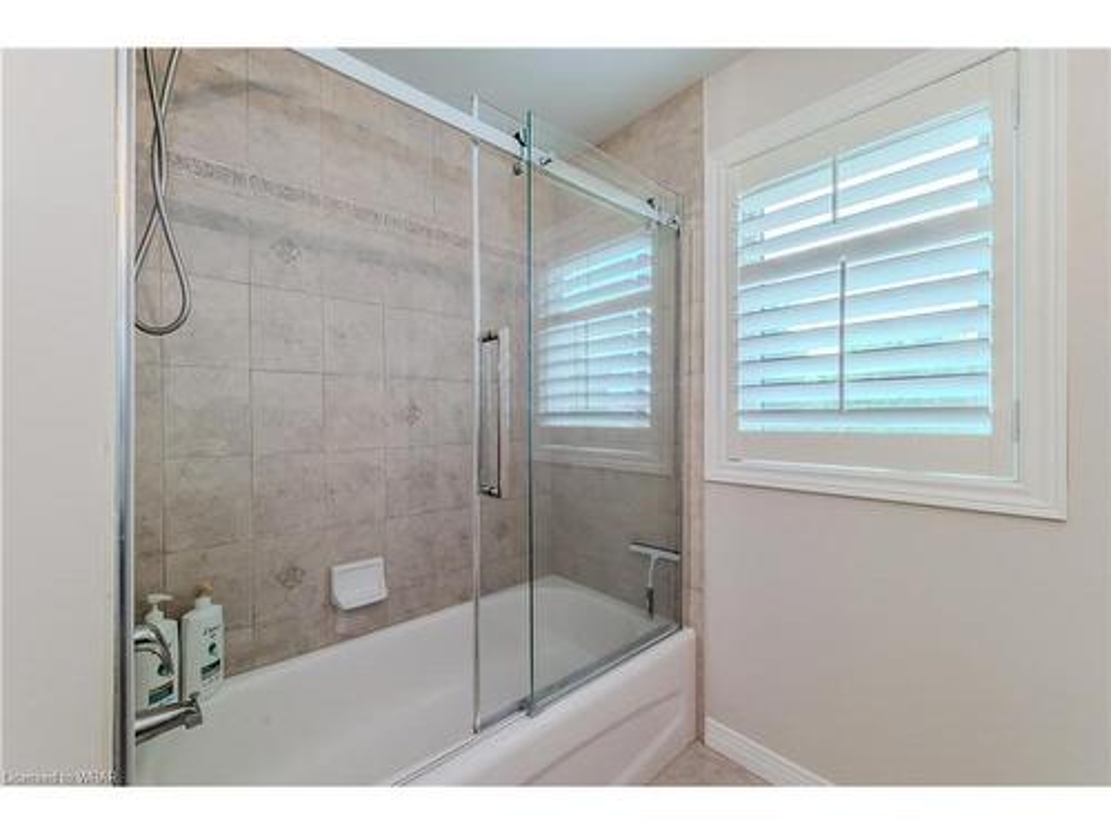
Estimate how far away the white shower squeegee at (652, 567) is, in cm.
169.3
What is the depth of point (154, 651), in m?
1.15
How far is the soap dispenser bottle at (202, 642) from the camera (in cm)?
124.5
